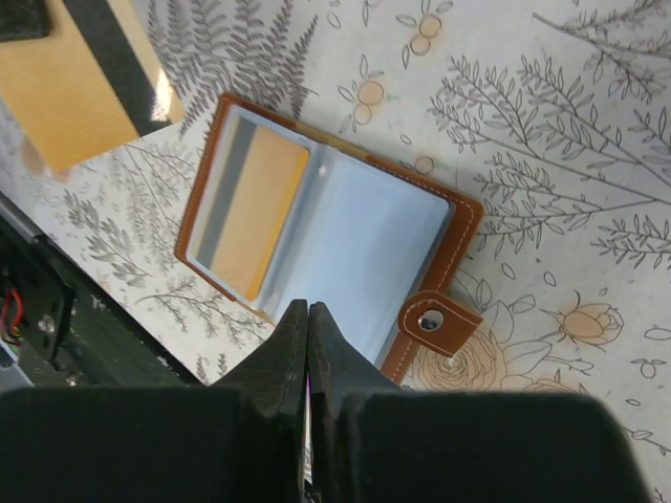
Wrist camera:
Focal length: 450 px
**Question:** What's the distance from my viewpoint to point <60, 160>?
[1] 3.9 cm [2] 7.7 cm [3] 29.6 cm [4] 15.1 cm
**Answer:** 4

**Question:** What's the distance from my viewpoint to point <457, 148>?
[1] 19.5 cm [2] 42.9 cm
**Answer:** 1

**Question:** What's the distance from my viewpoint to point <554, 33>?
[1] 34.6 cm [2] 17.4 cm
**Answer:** 2

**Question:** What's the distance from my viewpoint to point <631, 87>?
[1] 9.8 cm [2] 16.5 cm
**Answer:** 2

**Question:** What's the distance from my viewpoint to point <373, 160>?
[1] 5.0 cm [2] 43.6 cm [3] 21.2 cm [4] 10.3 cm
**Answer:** 3

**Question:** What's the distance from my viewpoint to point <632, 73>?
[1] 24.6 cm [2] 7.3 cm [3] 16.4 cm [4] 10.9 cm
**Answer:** 3

